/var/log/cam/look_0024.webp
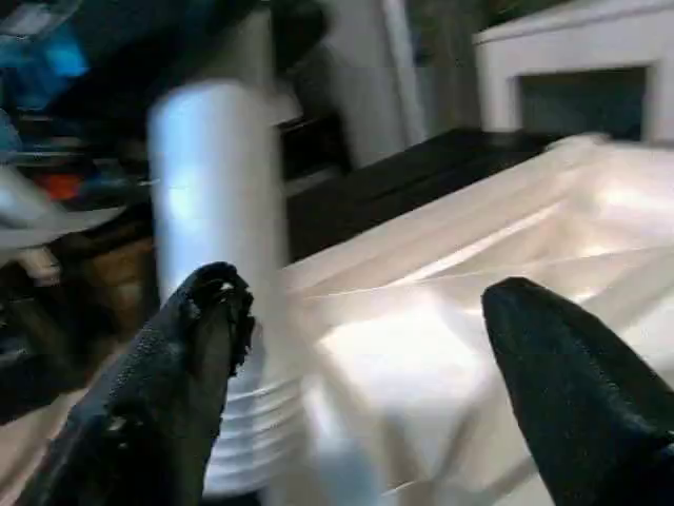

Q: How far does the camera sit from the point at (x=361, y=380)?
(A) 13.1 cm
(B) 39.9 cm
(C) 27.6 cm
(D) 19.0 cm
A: C
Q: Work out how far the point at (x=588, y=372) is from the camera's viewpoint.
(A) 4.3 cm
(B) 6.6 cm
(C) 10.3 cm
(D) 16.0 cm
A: B
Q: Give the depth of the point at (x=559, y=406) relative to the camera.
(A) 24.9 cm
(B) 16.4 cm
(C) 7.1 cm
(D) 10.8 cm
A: C
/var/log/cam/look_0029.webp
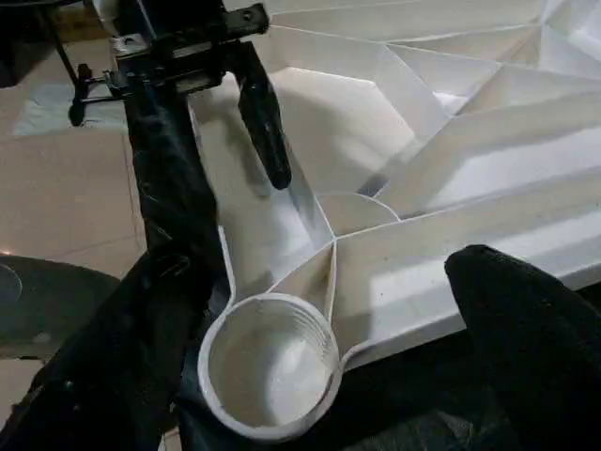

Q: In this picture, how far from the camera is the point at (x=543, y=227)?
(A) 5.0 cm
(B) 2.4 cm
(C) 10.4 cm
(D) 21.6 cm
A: D
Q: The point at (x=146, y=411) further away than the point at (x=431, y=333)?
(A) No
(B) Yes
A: A
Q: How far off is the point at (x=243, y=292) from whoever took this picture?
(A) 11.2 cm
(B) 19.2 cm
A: B
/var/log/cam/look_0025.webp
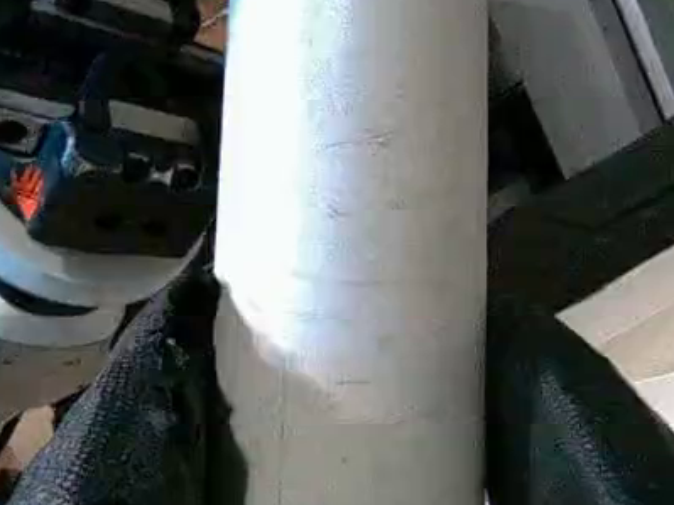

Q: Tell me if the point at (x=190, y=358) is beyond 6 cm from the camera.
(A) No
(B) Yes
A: B
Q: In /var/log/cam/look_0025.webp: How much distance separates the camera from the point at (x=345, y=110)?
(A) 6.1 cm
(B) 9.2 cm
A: B
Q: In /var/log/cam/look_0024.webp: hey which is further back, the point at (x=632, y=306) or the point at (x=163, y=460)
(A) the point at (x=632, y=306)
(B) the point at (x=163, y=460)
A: A
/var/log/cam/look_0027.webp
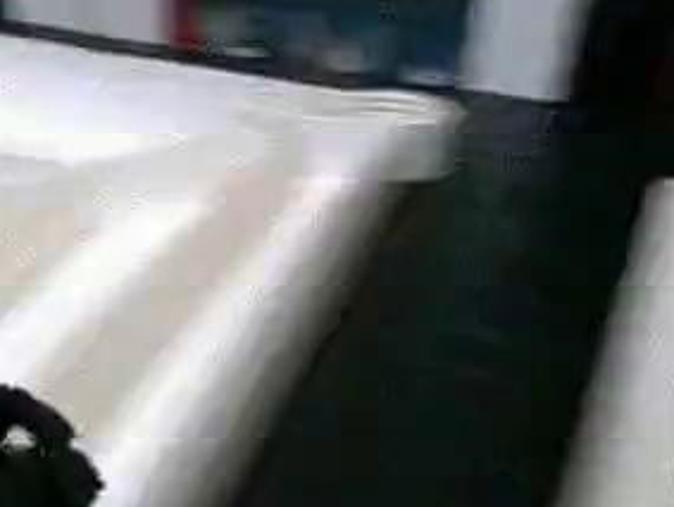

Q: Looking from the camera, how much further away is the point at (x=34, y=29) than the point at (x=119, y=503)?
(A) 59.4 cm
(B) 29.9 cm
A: A
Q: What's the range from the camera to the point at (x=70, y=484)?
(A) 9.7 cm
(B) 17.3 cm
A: A
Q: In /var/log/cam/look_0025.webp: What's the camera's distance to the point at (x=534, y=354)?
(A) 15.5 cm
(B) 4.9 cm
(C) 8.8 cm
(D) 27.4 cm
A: C
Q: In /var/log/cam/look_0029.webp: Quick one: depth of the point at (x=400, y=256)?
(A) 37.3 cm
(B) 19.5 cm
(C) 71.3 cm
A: B
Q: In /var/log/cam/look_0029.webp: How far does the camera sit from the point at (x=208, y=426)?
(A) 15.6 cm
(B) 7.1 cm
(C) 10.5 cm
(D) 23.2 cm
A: A
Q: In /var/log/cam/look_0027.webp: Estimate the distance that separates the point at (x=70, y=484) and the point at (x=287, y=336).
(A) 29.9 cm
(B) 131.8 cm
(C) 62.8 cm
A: A
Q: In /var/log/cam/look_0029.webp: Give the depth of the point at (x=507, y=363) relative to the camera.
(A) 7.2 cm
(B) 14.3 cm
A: A
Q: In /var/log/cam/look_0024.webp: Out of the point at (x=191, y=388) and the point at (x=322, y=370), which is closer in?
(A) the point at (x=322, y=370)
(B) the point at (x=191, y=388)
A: B
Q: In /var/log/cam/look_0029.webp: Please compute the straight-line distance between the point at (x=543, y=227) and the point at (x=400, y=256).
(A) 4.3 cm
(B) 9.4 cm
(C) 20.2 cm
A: B
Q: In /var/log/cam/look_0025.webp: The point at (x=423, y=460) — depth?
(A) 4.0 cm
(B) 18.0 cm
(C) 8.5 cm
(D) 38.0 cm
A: C
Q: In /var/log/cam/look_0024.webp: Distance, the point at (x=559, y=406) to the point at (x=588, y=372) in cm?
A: 0.9 cm
